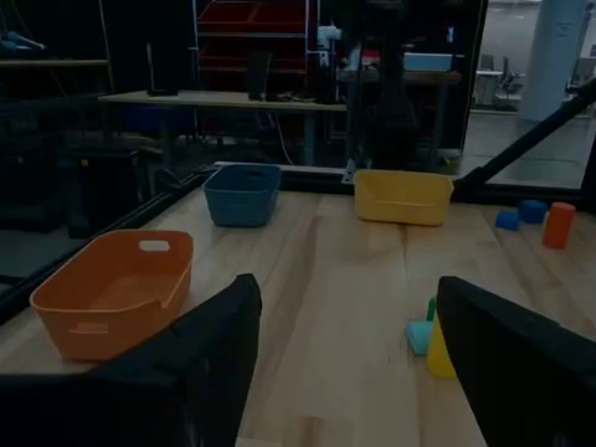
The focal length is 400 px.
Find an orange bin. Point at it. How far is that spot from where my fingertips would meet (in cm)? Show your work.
Where the fingertips would meet: at (356, 298), depth ≈ 11.0 cm
Orange bin: at (113, 296), depth ≈ 41.6 cm
Forward = object depth − fingertip depth = 41.6 − 11.0 = 30.6 cm
Right of the fingertips ≈ -22.4 cm
Down from the fingertips ≈ 5.2 cm
Straight-line distance = √(forward² + right² + down²) = √(30.6² + (-22.4)² + 5.2²) = 38.3 cm
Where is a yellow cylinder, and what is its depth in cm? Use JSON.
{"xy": [438, 364], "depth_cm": 32.5}
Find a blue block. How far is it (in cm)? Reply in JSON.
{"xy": [508, 216], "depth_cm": 61.9}
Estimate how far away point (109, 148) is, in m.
2.318
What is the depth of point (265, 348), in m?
0.357
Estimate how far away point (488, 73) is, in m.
3.724
